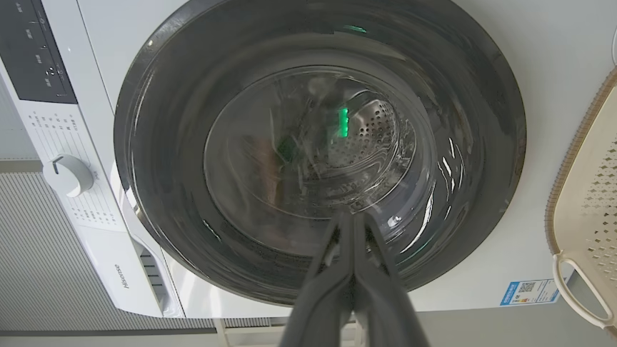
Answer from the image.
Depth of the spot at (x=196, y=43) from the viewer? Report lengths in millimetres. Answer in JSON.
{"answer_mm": 325}

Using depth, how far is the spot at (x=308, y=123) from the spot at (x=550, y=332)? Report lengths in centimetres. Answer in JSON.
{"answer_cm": 62.1}

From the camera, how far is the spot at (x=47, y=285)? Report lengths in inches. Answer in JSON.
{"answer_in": 67.3}

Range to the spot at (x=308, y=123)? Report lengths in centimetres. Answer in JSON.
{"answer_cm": 44.2}

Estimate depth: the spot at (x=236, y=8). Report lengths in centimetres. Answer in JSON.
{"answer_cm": 30.0}

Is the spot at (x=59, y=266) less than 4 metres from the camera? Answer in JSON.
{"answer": true}

